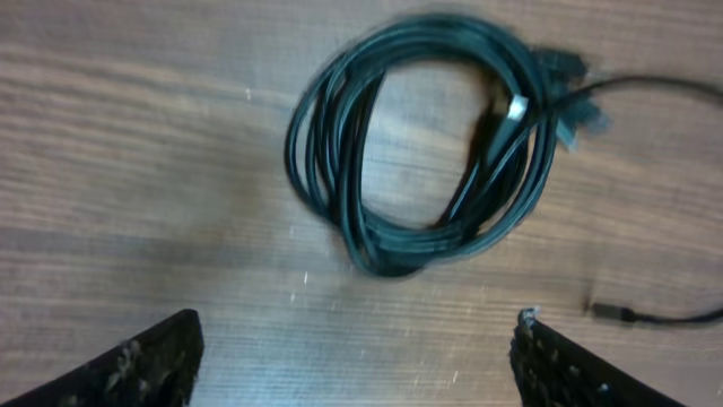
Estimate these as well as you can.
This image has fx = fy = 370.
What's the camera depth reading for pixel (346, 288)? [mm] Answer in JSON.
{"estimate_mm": 180}
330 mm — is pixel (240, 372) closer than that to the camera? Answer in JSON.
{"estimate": true}
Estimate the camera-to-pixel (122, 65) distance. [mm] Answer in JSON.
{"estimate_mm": 153}
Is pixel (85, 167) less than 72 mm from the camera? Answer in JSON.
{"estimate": false}
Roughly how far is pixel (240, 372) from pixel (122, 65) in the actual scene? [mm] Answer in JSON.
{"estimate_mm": 145}
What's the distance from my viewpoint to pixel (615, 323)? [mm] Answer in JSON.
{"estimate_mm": 219}
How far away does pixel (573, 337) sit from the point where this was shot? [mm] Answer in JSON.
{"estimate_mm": 212}
